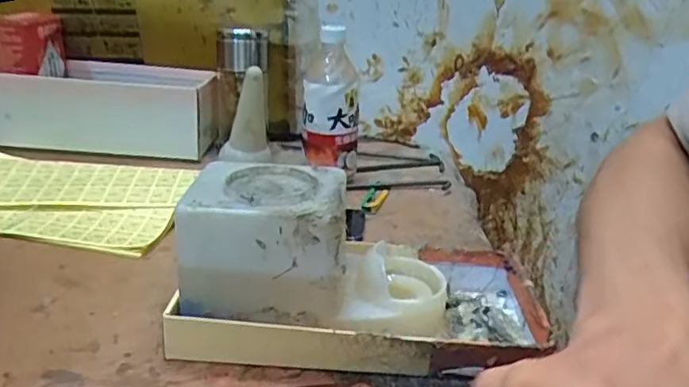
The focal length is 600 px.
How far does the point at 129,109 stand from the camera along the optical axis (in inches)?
30.75

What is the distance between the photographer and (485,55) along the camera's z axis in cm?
90.5

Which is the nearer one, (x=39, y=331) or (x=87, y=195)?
(x=39, y=331)

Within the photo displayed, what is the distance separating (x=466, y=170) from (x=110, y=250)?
577 mm

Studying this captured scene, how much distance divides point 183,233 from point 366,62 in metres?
0.571

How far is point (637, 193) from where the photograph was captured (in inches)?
14.77

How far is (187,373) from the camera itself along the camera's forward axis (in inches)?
16.84

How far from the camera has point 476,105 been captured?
36.64 inches

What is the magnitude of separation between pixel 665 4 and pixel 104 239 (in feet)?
2.678

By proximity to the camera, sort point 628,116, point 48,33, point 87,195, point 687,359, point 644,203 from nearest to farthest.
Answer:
point 687,359 → point 644,203 → point 87,195 → point 48,33 → point 628,116

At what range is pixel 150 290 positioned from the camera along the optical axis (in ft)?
1.696

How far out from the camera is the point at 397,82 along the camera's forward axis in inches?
36.31

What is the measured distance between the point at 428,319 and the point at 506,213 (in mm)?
573

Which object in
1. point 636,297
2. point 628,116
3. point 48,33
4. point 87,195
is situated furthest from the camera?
point 628,116

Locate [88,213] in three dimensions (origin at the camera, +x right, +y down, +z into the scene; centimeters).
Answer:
(-26.4, 2.1, 62.1)

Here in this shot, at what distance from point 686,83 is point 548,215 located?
0.282 metres

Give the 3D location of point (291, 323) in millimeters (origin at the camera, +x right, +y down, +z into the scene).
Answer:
(-38, 94, 436)

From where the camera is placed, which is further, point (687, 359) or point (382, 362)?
point (382, 362)

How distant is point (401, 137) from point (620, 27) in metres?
0.357

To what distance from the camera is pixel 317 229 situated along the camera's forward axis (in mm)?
405

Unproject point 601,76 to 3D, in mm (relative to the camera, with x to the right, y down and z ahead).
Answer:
(386, -176, 906)

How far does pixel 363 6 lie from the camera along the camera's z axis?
881mm

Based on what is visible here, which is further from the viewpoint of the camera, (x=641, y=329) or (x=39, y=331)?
(x=39, y=331)
